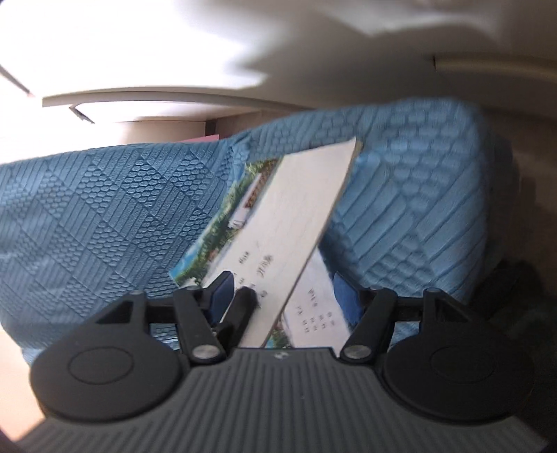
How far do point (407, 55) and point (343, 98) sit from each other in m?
0.26

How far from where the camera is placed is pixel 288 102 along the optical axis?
510mm

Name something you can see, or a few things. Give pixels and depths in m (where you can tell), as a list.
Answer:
- tilted notebook (296,216)
- blue textured cover (104,216): 0.319 m

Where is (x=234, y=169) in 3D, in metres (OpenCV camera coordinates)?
(-0.066, -0.069, 0.343)

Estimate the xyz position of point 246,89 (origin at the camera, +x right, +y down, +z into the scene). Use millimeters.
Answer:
(-63, -226, 401)

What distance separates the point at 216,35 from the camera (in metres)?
0.20

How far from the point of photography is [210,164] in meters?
0.38

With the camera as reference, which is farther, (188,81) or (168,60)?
(188,81)

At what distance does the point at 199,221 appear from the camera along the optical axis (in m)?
0.39

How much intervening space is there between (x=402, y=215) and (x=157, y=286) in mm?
376

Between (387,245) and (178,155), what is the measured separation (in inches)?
12.44

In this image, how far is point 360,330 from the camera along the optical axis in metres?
0.07

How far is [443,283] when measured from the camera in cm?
13.1

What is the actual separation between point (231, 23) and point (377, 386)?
26.2cm

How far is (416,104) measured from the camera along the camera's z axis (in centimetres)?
13.2

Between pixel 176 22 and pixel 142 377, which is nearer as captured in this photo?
pixel 142 377

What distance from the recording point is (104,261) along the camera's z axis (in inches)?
12.94

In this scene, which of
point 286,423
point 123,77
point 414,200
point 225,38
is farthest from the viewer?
point 123,77
